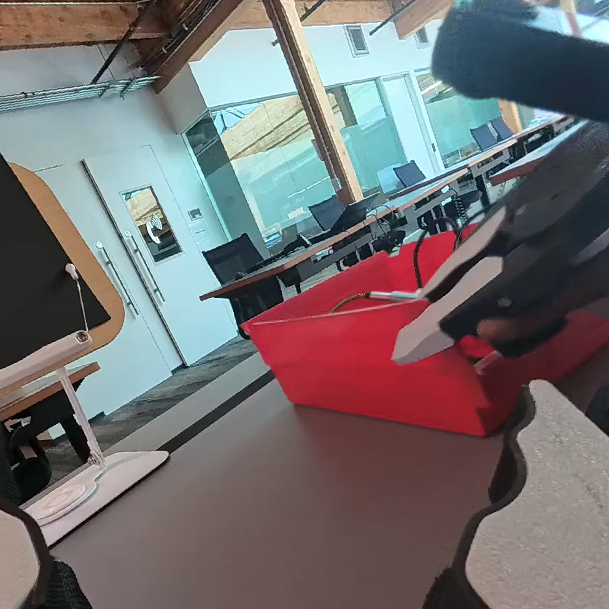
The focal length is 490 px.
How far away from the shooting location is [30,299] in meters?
0.506

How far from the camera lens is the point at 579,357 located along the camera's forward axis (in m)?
0.369

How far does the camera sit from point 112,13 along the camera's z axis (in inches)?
203.66

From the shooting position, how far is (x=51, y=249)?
54.9cm

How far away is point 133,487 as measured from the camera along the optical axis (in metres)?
0.473

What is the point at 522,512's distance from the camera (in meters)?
0.078

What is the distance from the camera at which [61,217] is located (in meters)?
0.580

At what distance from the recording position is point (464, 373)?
0.310m

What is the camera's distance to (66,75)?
524.1cm
